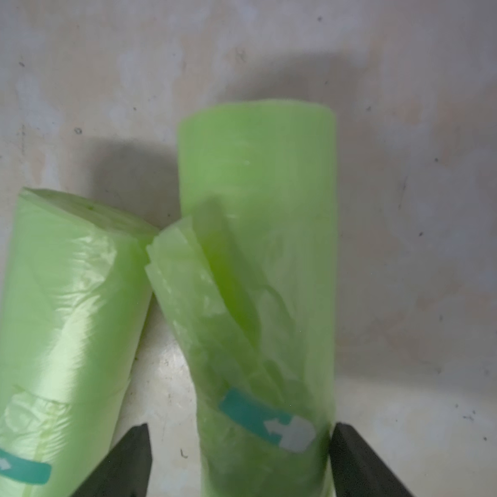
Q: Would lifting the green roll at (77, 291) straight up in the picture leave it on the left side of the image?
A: Yes.
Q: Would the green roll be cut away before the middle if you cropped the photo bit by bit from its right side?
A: No.
